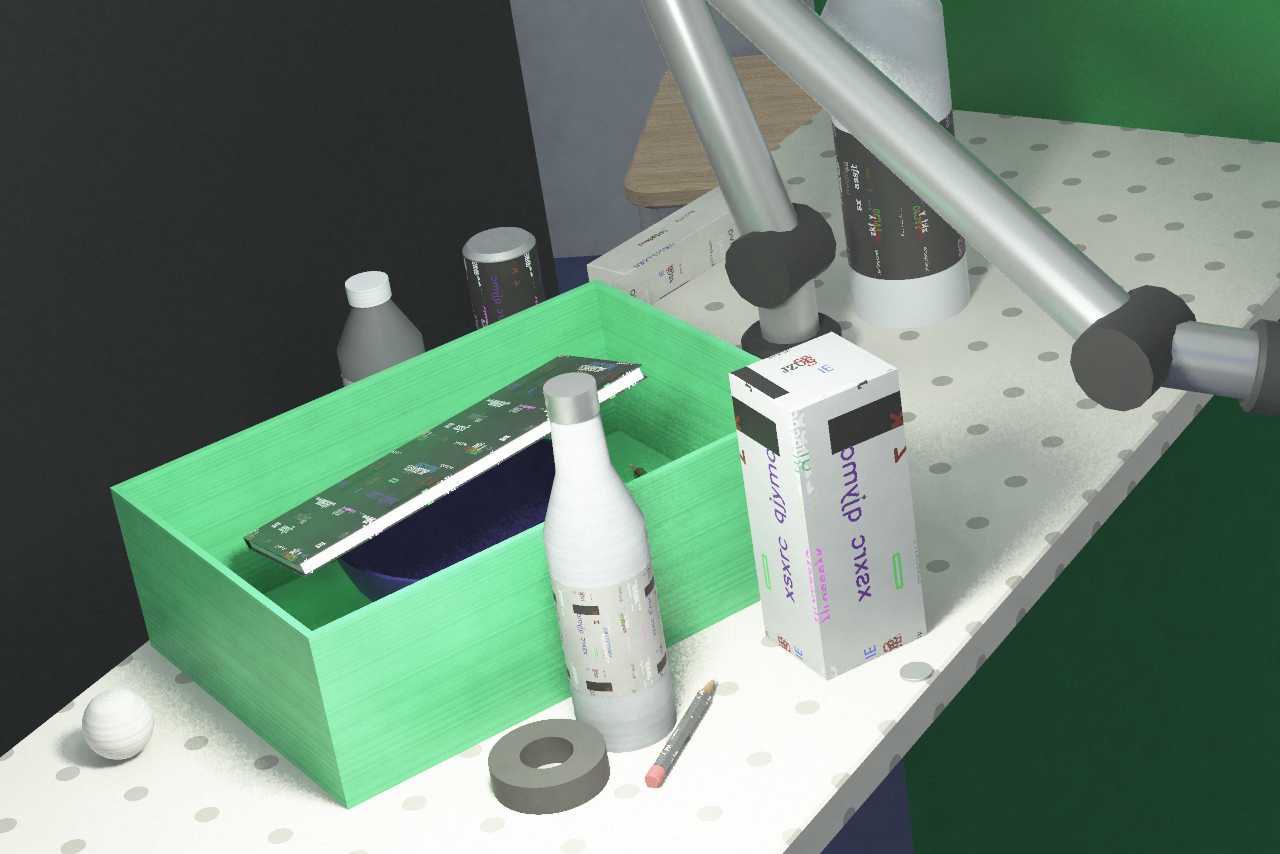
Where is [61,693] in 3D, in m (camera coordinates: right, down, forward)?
(-0.474, 0.218, 2.354)

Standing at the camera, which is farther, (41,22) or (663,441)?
(41,22)

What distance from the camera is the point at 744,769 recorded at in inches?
65.55

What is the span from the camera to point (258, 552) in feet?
5.993

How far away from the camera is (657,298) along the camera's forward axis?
223.3 centimetres

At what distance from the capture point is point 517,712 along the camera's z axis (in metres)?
1.737

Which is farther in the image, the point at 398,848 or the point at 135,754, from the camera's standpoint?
the point at 135,754

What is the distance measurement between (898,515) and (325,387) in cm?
97.5

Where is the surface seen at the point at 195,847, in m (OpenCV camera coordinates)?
(-0.259, 0.245, 1.673)

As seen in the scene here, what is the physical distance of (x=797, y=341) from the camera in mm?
2059

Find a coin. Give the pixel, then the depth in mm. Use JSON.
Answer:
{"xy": [916, 671], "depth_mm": 1726}

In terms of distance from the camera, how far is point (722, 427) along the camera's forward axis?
192.2 centimetres

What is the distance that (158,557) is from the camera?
179.9cm

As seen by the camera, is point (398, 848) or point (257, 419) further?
point (257, 419)

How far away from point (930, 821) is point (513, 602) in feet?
4.248

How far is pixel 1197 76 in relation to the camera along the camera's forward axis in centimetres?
234.4

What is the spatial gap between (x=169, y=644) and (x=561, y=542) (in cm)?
34.1

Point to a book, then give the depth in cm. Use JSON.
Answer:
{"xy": [426, 468], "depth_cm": 177.5}

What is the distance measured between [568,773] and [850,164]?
616 mm
